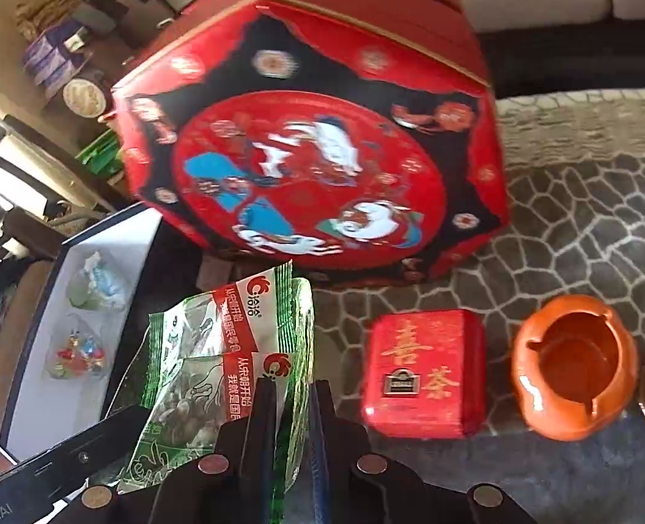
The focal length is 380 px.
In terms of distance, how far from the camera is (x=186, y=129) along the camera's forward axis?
181mm

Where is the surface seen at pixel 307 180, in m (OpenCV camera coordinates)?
(-0.008, -0.045, 0.203)

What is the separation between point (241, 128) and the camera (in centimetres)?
17.5

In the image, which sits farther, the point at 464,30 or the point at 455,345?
the point at 455,345

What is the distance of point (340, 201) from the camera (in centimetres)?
21.4

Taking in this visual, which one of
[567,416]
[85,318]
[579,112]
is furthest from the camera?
[85,318]

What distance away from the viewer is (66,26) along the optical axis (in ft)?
3.788

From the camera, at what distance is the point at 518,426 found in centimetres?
20.9

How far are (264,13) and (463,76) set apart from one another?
0.080 m

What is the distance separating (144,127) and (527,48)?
2.666 ft

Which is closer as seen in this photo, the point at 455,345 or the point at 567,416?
the point at 567,416

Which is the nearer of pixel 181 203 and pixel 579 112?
pixel 181 203

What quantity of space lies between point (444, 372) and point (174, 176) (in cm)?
19.7

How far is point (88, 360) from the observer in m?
0.420

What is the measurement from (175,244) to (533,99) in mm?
410

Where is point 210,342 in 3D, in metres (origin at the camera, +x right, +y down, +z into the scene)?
(-0.044, 0.032, 0.142)

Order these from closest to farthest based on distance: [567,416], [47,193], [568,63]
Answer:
[567,416], [568,63], [47,193]

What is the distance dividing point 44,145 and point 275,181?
1.298m

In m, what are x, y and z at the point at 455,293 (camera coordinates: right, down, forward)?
(0.105, 0.023, 0.283)

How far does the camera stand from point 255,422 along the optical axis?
96mm

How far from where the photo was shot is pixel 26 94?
1.242 metres

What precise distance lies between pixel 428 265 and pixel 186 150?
0.173 m

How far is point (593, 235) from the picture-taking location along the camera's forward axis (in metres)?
0.246
